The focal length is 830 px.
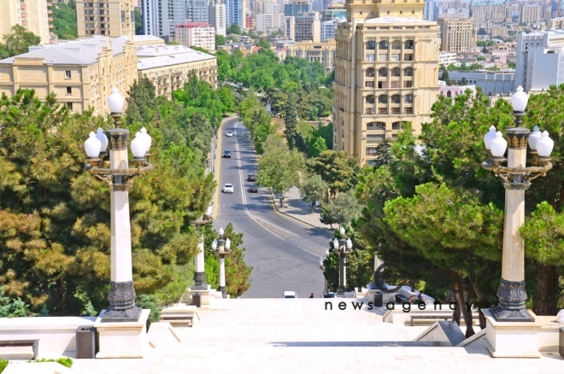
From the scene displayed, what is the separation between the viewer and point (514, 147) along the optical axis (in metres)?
14.8

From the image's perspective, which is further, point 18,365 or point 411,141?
point 411,141

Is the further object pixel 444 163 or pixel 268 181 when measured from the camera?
pixel 268 181

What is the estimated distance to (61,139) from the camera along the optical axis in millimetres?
21703

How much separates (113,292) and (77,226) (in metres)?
5.83

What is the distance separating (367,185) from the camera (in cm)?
2073

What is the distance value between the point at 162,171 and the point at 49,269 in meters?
3.80

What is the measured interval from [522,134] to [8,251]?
13278 mm

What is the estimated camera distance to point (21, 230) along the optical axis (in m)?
21.1

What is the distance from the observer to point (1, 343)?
1534 cm

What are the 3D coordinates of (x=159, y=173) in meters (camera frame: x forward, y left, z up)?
(21.59, 3.18, 0.34)

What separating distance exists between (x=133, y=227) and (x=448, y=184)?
26.5 ft

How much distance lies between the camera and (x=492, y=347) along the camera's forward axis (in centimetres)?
1523

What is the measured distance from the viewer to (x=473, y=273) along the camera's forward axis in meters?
17.2

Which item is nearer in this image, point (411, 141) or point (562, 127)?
point (562, 127)

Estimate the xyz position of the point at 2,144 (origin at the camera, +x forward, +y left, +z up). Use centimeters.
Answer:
(2184, 733, 111)

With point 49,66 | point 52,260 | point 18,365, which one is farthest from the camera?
point 49,66

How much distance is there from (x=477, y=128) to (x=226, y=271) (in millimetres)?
21508

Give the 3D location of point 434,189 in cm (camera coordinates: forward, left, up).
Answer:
(1653, -303, -6)

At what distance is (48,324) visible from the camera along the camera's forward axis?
51.3ft

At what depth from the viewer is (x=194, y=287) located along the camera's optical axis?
28.0m

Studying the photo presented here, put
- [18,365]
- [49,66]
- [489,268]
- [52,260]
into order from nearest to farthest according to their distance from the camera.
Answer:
[18,365] < [489,268] < [52,260] < [49,66]

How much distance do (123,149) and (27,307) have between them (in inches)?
325
